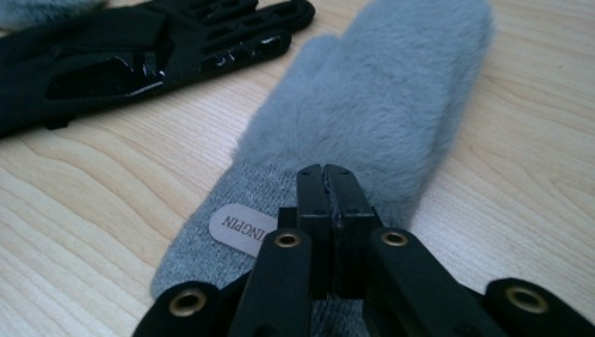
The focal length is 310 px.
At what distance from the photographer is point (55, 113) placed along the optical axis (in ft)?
0.563

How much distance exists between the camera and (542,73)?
0.183m

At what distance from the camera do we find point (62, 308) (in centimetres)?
13.2

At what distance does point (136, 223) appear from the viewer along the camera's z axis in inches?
5.91

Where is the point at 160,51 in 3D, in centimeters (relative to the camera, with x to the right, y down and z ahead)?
(-8.7, -7.4, 19.3)

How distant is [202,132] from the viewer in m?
0.176

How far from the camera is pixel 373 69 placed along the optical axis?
176 millimetres

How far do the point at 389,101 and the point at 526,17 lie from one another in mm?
136

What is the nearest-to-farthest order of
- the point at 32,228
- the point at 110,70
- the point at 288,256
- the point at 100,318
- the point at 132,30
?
the point at 288,256, the point at 100,318, the point at 32,228, the point at 110,70, the point at 132,30

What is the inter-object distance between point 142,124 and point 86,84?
39mm

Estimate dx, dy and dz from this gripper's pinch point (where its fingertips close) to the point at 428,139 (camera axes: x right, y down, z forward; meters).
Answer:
(0.053, -0.020, 0.031)

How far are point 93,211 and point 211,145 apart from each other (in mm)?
68

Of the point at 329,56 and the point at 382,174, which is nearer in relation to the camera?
the point at 382,174

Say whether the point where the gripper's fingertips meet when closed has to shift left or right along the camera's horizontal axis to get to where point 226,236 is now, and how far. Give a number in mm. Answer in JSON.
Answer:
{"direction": "left", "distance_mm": 35}

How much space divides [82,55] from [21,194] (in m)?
0.088

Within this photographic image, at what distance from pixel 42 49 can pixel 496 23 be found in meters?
0.302

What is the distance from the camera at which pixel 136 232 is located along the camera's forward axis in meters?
0.148

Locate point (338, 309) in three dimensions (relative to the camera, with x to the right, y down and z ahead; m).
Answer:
(0.013, 0.044, 0.094)

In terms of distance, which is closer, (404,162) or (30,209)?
(404,162)

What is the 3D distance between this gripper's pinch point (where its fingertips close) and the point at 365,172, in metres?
0.032

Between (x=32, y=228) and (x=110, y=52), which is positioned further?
(x=110, y=52)

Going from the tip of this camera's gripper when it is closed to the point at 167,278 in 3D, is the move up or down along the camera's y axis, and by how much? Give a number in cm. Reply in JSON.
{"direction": "down", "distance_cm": 3.3}

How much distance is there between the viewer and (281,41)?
198mm

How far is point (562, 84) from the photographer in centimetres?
17.8

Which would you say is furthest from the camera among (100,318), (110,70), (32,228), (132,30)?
(132,30)

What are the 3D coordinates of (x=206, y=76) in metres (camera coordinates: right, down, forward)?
(-0.056, -0.057, 0.189)

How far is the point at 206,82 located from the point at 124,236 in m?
0.104
